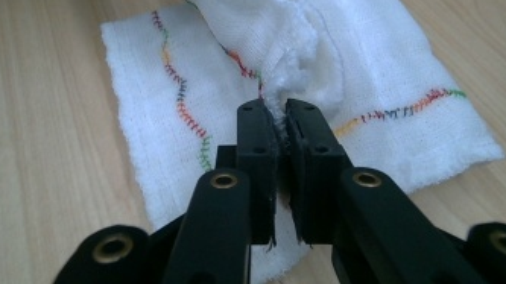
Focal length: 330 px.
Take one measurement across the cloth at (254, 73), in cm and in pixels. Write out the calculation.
Actual size ≈ 14.1 cm
Edge pixels: (116, 93), (429, 48)
Size in the image = √((429 - 116)² + (93 - 48)²) = 316 px
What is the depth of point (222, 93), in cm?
14.7
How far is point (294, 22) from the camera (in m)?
0.104
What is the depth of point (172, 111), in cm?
14.9
